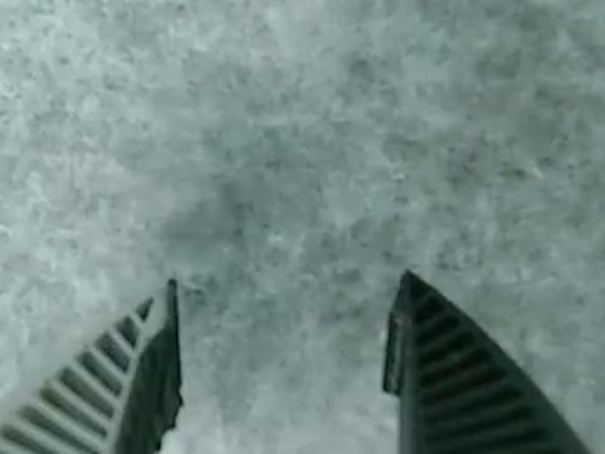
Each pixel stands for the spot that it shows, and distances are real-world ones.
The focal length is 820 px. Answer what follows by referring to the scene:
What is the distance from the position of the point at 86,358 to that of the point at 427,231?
0.198 ft

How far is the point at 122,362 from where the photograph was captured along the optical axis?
0.354 ft

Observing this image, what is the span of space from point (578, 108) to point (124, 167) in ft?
0.244

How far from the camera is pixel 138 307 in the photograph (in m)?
0.117

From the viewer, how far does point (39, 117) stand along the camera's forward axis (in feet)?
0.414

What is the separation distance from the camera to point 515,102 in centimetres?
13.6

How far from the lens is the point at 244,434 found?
14.0cm

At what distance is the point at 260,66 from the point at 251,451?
0.064 m

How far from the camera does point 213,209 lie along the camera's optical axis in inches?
5.23

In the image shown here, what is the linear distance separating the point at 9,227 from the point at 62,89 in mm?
24

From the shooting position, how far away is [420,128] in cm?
13.5

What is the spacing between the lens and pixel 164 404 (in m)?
0.114

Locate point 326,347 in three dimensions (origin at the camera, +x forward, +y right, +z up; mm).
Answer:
(140, 4, -20)

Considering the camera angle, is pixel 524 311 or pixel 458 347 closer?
pixel 458 347

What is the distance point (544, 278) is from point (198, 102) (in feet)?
0.213

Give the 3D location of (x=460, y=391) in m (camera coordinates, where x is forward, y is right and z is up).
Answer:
(0.106, 0.020, -0.020)

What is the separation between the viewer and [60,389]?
0.324 ft

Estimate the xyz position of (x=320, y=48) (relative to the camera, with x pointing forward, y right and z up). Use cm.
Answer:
(13.0, 0.3, 2.8)
